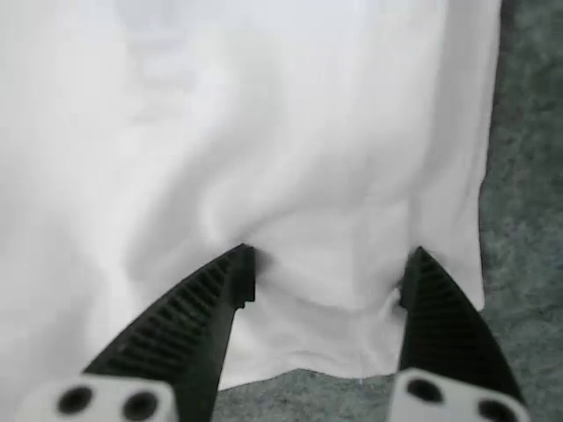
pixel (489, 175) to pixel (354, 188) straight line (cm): 4.1
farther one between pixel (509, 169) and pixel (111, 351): pixel (509, 169)
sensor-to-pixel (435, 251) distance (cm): 12.7
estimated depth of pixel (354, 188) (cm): 12.4
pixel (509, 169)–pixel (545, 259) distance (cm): 3.4
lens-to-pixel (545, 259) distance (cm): 12.9
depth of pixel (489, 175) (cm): 12.1
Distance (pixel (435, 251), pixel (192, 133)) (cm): 8.8
